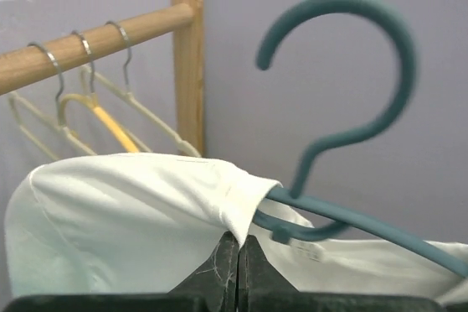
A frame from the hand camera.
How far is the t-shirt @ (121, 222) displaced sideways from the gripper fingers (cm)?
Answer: 5.9cm to the left.
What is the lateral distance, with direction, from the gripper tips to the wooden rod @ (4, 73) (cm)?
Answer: 18.8cm to the left.
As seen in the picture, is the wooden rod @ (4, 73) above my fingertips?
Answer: Yes.
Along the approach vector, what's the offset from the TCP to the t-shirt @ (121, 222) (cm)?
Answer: 1.6cm.
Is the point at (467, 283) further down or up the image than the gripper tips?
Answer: Down.
